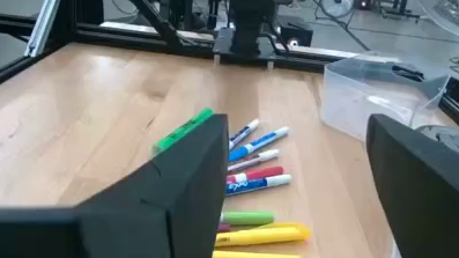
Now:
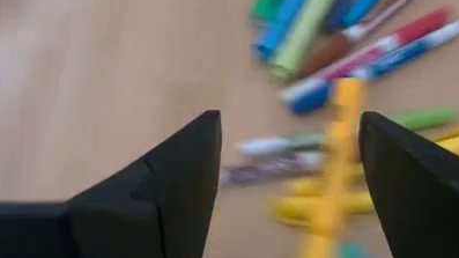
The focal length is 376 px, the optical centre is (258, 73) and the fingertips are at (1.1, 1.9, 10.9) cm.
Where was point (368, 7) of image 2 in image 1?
[237, 158]
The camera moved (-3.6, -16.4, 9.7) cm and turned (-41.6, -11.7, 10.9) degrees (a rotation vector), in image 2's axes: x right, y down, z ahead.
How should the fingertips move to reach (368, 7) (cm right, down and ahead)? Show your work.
Match in image 1: (237, 158)
Lens distortion: small
Without the rotation = (237, 158) rotated by (41.6, 11.7, -10.9) degrees = (309, -140)
Parallax in y = -140 − 7 = -147 px
Pixels from centre = -140 − 73 = -213 px
Depth = (focal length × move down − pixels from centre × move ahead) ÷ parallax = (376 × (-16.4) − (-213) × 9.7) ÷ (-147) = (-6166.4 − (-2066.1)) ÷ (-147) = -4100.3 ÷ (-147) = 27.9 cm
Right of the camera = (x − centre x) × depth ÷ focal length = (368 − 258) × 27.9 ÷ 376 = 8.2 cm
Down from the camera = (y − centre y) × depth ÷ focal length = (7 − 73) × 27.9 ÷ 376 = -4.9 cm
Offset = (right, down, depth) − fingertips = (8.2, -4.9, 27.9) − (1.1, 1.9, 10.9) = (7.1, -6.8, 17.0) cm
Between the fingers? no
